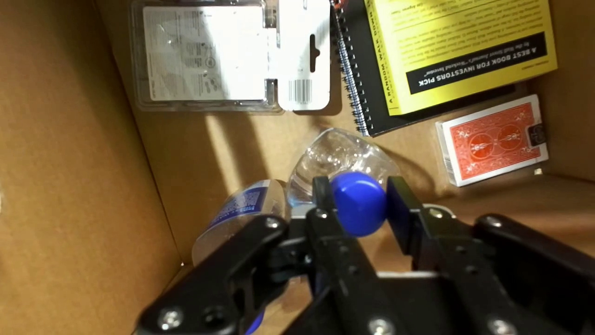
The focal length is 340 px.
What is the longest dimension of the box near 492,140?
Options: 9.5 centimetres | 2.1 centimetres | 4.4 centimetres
9.5 centimetres

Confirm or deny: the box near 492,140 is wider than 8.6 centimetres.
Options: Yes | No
No

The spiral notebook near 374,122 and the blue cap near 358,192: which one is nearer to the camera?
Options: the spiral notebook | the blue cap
the blue cap

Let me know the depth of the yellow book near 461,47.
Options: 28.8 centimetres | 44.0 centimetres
28.8 centimetres

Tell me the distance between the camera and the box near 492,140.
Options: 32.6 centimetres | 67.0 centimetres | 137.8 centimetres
32.6 centimetres

